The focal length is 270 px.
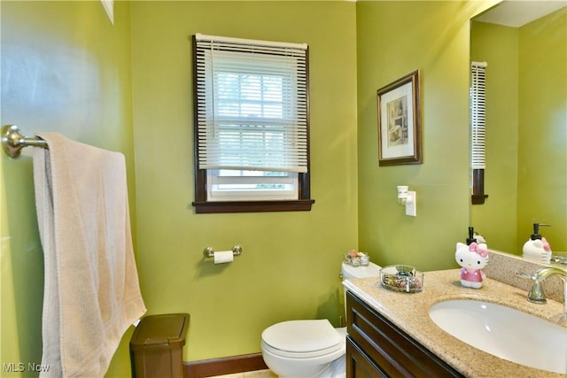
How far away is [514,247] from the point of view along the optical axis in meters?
1.13

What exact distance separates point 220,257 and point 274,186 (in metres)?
0.64

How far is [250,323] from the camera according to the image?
2000 mm

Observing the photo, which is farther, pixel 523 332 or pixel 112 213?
pixel 112 213

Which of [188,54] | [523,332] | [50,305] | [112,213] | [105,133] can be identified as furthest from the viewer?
[188,54]

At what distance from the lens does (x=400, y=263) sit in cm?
172

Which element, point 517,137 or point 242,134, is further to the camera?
point 242,134

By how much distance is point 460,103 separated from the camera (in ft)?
4.37

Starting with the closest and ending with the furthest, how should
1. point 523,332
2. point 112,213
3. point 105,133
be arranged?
point 523,332, point 112,213, point 105,133

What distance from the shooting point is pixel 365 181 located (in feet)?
6.79

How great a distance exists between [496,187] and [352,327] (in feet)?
2.91

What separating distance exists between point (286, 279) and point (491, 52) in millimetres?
1785

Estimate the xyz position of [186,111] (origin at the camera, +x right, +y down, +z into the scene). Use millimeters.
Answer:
(-675, -536, 1891)

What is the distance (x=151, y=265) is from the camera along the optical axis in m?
1.85

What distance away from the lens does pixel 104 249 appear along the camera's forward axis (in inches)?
38.6

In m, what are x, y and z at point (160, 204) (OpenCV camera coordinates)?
(-0.84, 0.11, 1.86)

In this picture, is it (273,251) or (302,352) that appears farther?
(273,251)

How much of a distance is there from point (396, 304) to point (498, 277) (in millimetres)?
545

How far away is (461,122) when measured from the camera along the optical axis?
52.6 inches

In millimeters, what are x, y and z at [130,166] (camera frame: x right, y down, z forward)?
(-977, -142, 1736)

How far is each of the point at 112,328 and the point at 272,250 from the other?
1.17m

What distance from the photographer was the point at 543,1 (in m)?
1.03

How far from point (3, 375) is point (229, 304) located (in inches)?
55.9
